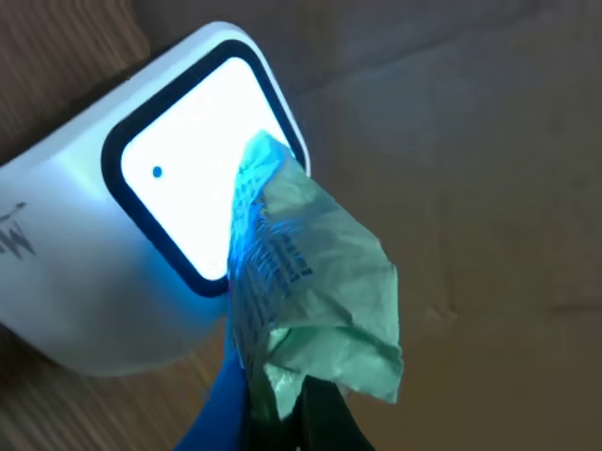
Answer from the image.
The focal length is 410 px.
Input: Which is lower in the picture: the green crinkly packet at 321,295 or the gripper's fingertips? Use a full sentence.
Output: In the picture, the gripper's fingertips appear lower than the green crinkly packet at 321,295.
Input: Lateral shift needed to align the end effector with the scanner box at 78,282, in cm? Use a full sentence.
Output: Taken left-right from the claw, the scanner box at 78,282 is located 6.4cm to the left.
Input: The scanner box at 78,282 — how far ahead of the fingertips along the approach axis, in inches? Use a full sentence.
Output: The forward offset of the scanner box at 78,282 from the gripper's fingertips along the approach axis is 1.3in.
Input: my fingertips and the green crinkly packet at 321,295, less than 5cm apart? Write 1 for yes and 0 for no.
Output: 1
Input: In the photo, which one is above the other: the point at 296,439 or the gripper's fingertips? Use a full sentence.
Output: The gripper's fingertips appear above the point at 296,439 in the photo.
